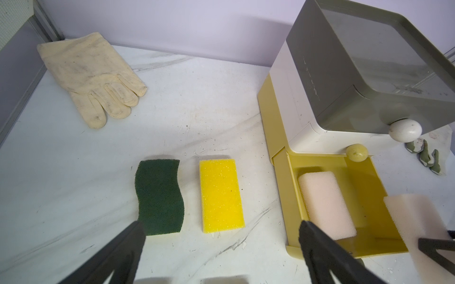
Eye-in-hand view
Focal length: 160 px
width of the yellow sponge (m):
0.069
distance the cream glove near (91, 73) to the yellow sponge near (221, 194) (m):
0.369
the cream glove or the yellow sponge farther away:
cream glove
